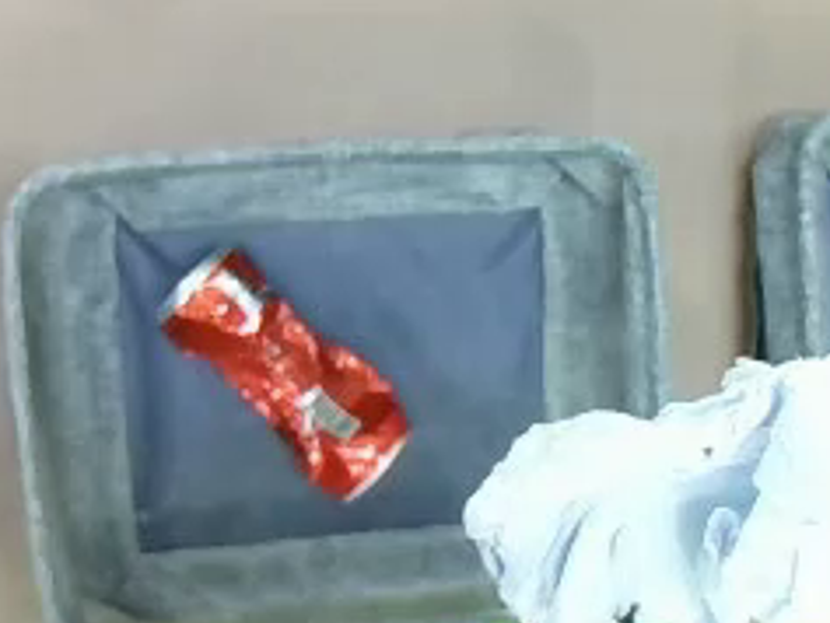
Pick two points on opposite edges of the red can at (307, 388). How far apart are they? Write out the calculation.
True size ≈ 12.5 cm
Edge pixels: (190, 271), (386, 466)
Size in pixels = √((386 − 190)² + (466 − 271)²) = 276 px
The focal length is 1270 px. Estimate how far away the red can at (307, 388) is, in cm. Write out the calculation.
Depth = focal length × true size / size in pixels = 1270 × 12.5 / 276 = 57.5 cm
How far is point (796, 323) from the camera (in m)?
0.60
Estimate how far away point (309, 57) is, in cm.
59.7
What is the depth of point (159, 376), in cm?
59.6
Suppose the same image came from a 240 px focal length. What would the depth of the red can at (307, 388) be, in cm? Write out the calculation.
Depth = focal length × true size / size in pixels = 240 × 12.5 / 276 = 10.9 cm
